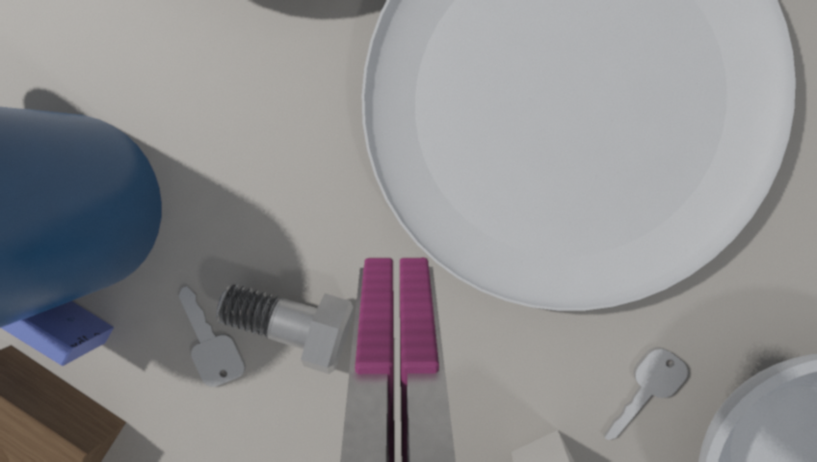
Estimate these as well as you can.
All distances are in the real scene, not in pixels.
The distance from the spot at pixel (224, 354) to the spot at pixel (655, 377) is 20.3 centimetres.
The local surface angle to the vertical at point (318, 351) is 90°.
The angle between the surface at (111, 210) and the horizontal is 90°.
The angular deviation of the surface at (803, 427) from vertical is 90°.
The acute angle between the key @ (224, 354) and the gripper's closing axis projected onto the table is 67°.
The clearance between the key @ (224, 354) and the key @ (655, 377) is 17.5 centimetres.
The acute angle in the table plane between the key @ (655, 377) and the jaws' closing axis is 54°.
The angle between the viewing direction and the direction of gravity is 8°.
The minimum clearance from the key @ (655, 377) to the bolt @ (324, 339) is 13.0 centimetres.
